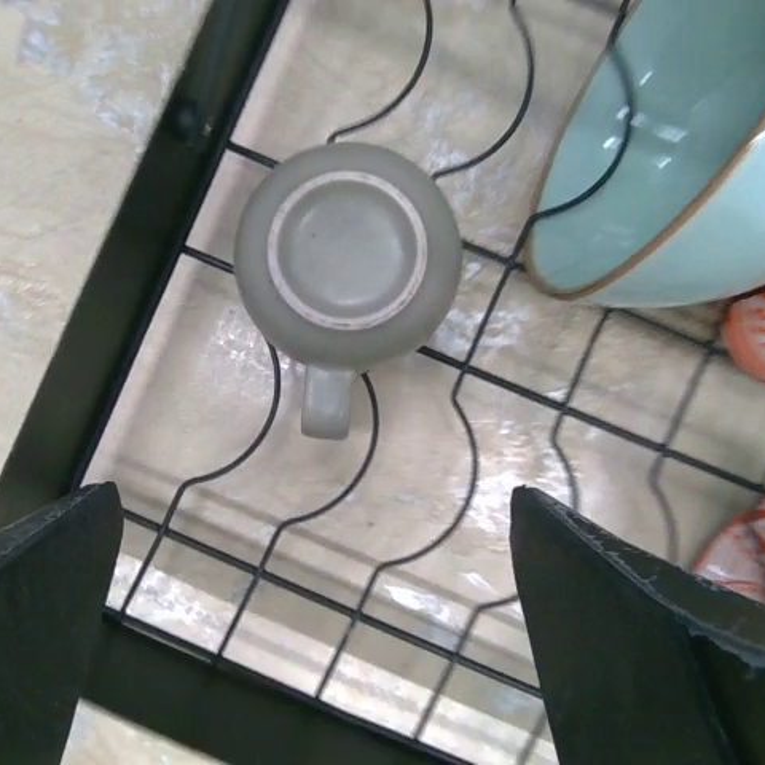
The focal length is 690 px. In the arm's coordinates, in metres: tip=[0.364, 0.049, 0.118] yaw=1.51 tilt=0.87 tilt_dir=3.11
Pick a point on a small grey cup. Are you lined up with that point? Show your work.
Small grey cup: pixel (346, 239)
Going straight down, the gripper lands at: (333, 461)
Gap right in the image ≈ 0.006 m
Gap up in the image ≈ 0.060 m
Image right, in the arm's axes = (cos(yaw), sin(yaw)) = (cos(1.51), sin(1.51)) = (0.061, 0.998)
Image up, in the arm's axes = (-sin(yaw), cos(yaw)) = (-0.998, 0.061)
Move = gap right × image right + gap up × image up = 0.006 × (0.061, 0.998) + 0.060 × (-0.998, 0.061) = (-0.060, 0.010) m
Goal = tip + move = (0.364, 0.049) + (-0.060, 0.010) = (0.304, 0.059) m
Distance to move = √((-0.060)² + 0.010²) = 0.061 m
Lined up (within 0.02 m)? 0.061 ≥ 0.02, so no
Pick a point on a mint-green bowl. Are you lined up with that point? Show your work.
Mint-green bowl: pixel (698, 144)
Going straight down, the gripper lands at: (333, 461)
Gap right in the image ≈ 0.110 m
Gap up in the image ≈ 0.100 m
Image right, in the arm's axes = (cos(yaw), sin(yaw)) = (cos(1.51), sin(1.51)) = (0.061, 0.998)
Image up, in the arm's axes = (-sin(yaw), cos(yaw)) = (-0.998, 0.061)
Move = gap right × image right + gap up × image up = 0.110 × (0.061, 0.998) + 0.100 × (-0.998, 0.061) = (-0.093, 0.116) m
Goal = tip + move = (0.364, 0.049) + (-0.093, 0.116) = (0.271, 0.165) m
Distance to move = √((-0.093)² + 0.116²) = 0.149 m
Lined up (within 0.02 m)? 0.149 ≥ 0.02, so no
